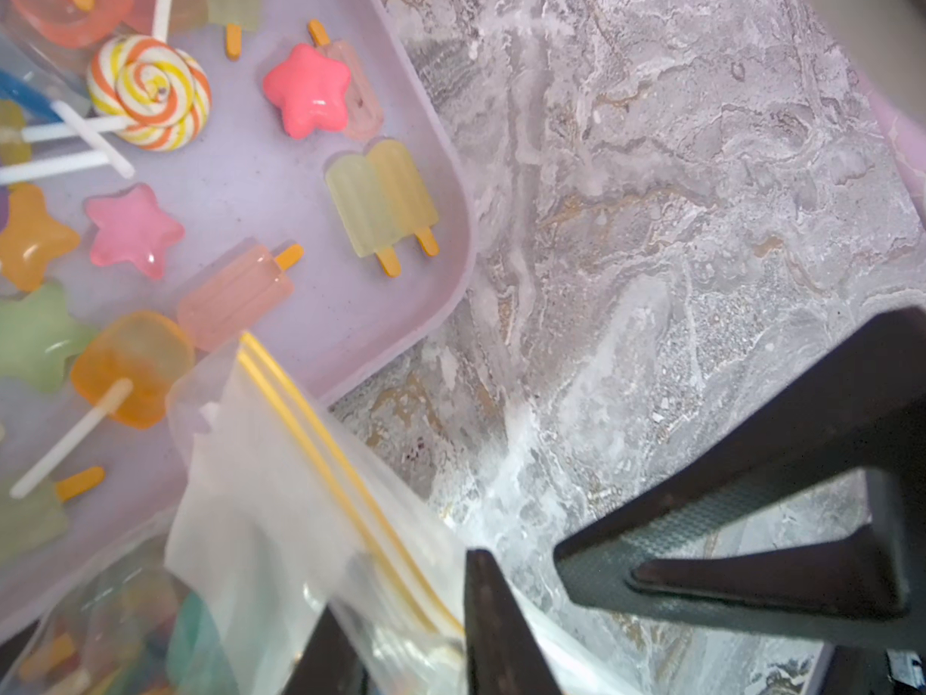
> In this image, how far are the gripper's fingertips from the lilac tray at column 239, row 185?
~9.9 centimetres
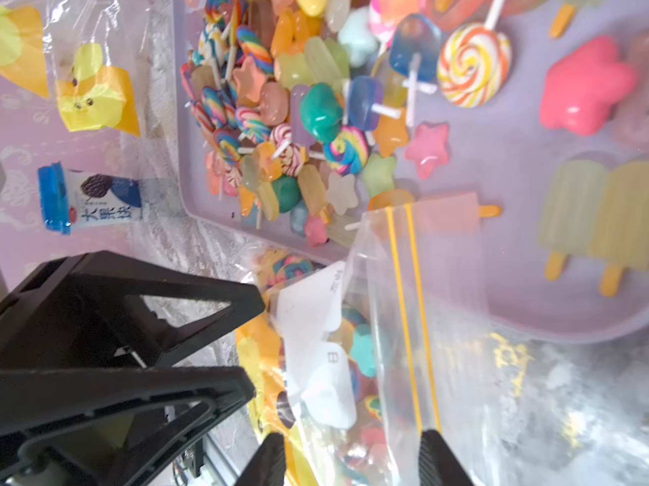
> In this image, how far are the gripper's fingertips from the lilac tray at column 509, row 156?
~10.6 centimetres
